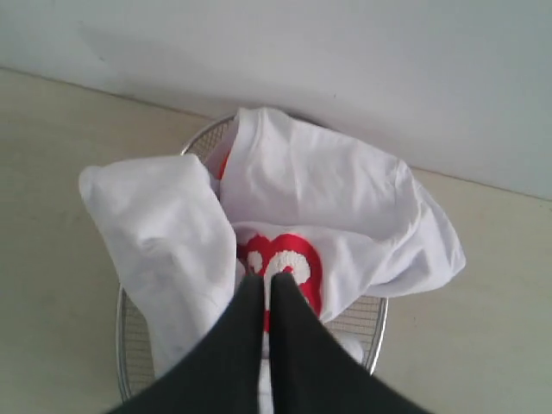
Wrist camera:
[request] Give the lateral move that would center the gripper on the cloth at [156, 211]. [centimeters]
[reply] 7.7 cm to the left.
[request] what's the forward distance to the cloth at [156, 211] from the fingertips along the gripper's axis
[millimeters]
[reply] Around 163 mm.
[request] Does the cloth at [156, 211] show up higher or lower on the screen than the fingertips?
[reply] Higher.
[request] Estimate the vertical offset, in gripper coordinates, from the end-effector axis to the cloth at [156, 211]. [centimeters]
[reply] 4.3 cm down.
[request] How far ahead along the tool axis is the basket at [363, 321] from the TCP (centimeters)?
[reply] Around 22.0 cm.
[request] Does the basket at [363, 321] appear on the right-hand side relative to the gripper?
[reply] Yes.
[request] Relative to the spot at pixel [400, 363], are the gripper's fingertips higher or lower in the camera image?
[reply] Higher.
